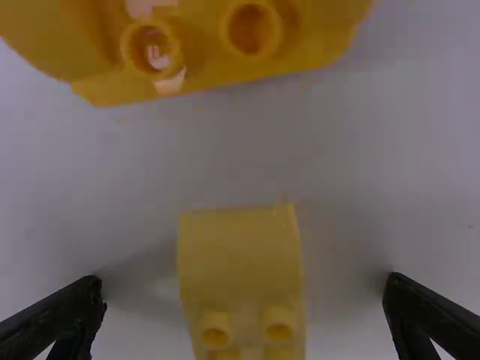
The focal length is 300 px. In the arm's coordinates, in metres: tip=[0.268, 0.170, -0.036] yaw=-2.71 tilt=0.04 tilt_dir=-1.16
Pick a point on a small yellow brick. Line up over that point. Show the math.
Small yellow brick: pixel (242, 263)
Where the gripper would land: (243, 291)
Gap right in the picture ≈ 0.000 m
Gap up in the picture ≈ 0.024 m
Picture right, in the arm's axes = (cos(yaw), sin(yaw)) = (cos(-2.71), sin(-2.71)) = (-0.908, -0.418)
Picture up, in the arm's axes = (-sin(yaw), cos(yaw)) = (0.418, -0.908)
Move = gap right × picture right + gap up × picture up = 0.000 × (-0.908, -0.418) + 0.024 × (0.418, -0.908) = (0.010, -0.022) m
Goal = tip + move = (0.268, 0.170) + (0.010, -0.022) = (0.278, 0.148) m
Distance to move = √(0.010² + (-0.022)²) = 0.024 m
Lined up before the move (within 0.02 m)? 0.024 ≥ 0.02, so no
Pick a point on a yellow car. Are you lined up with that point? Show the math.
Yellow car: pixel (202, 44)
Where the gripper would land: (243, 291)
Gap right in the picture ≈ -0.005 m
Gap up in the picture ≈ 0.072 m
Picture right, in the arm's axes = (cos(yaw), sin(yaw)) = (cos(-2.71), sin(-2.71)) = (-0.908, -0.418)
Picture up, in the arm's axes = (-sin(yaw), cos(yaw)) = (0.418, -0.908)
Move = gap right × picture right + gap up × picture up = -0.005 × (-0.908, -0.418) + 0.072 × (0.418, -0.908) = (0.035, -0.063) m
Goal = tip + move = (0.268, 0.170) + (0.035, -0.063) = (0.303, 0.107) m
Distance to move = √(0.035² + (-0.063)²) = 0.072 m
Lined up (within 0.02 m)? 0.072 ≥ 0.02, so no
